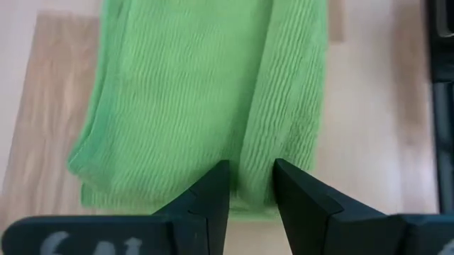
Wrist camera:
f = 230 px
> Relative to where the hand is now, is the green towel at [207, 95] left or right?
left
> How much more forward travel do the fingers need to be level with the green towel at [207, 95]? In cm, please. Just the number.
1.9
